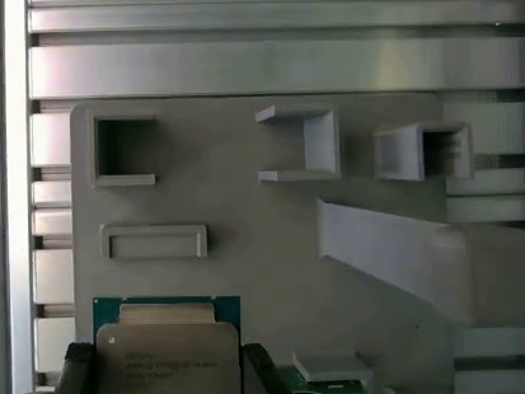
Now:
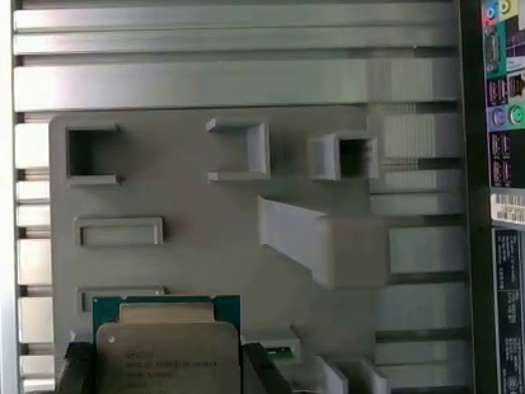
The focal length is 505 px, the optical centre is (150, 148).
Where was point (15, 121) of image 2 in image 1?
[30, 110]
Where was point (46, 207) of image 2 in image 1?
[67, 212]
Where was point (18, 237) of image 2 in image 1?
[33, 247]
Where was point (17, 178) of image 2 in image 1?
[32, 178]
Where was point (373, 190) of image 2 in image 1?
[450, 191]
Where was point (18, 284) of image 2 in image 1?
[34, 301]
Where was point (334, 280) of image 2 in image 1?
[473, 311]
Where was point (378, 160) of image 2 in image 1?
[468, 156]
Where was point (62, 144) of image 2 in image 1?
[90, 135]
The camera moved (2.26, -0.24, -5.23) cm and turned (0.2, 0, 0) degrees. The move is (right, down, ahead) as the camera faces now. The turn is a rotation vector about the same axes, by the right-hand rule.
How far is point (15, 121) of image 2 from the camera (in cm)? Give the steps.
Same point in image 1: (30, 110)
Lens distortion: small
Without the rotation = (30, 110) rotated by (-0.2, 0, 0) degrees = (30, 112)
Parallax in x = 30 - 15 = 15 px
Pixels from centre = 30 - 150 = -120 px
Depth = (focal length * move right - pixels from centre * move ahead) / parallax = (505 * 2.26 - (-120) * (-5.23)) / 15 = (1141.3 - 627.6) / 15 = 513.7 / 15 = 34.2 cm
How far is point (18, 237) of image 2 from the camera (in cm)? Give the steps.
Same point in image 1: (33, 247)
Lens distortion: small
Without the rotation = (33, 247) rotated by (-0.2, 0, 0) degrees = (33, 249)
Parallax in x = 33 - 18 = 15 px
Pixels from centre = 33 - 150 = -117 px
Depth = (focal length * move right - pixels from centre * move ahead) / parallax = (505 * 2.26 - (-117) * (-5.23)) / 15 = (1141.3 - 611.91) / 15 = 529.39 / 15 = 35.3 cm
